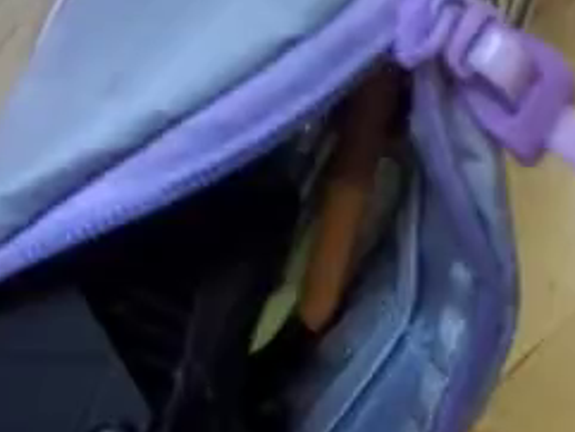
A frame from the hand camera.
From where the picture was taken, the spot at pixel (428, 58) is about one hundred fifty-five millimetres away.
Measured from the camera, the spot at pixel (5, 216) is one hundred forty-one millimetres away.
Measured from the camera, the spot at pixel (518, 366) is three hundred forty-one millimetres away.
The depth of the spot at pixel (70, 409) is one hundred twenty-two millimetres.
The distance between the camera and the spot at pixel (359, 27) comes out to one hundred fifty-four millimetres.
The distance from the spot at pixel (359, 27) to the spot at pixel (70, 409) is seventy-six millimetres.
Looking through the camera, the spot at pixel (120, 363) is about one hundred twenty-eight millimetres away.
